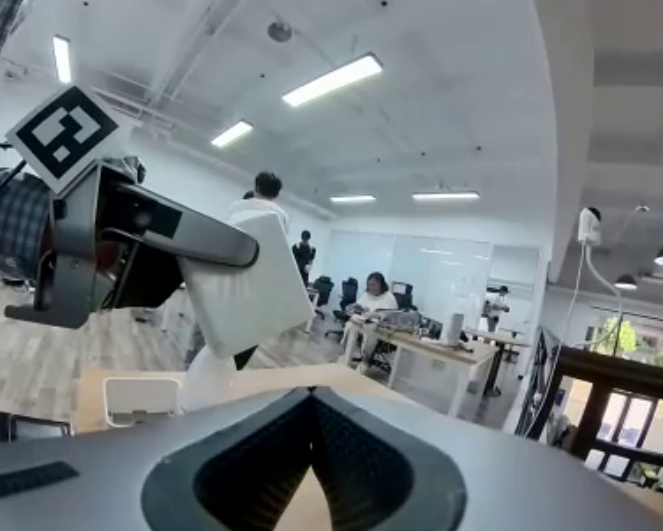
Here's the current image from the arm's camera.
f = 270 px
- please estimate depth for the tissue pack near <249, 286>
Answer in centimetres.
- The camera is 19.1 centimetres from the tissue pack near <249, 286>.
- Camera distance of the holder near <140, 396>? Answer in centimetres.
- Close to 35.6 centimetres.
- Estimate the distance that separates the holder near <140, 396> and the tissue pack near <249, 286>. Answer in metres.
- approx 0.366 metres
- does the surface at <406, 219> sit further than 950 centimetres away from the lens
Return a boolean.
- False
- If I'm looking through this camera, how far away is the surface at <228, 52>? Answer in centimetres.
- It's roughly 278.4 centimetres from the lens.
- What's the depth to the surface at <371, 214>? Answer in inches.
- The camera is 243.8 inches from the surface at <371, 214>.
